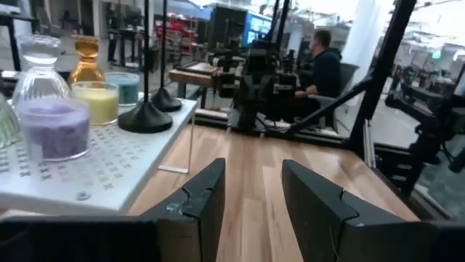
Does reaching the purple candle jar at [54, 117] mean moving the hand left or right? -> left
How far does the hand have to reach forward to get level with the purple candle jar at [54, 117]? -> 10.3 centimetres
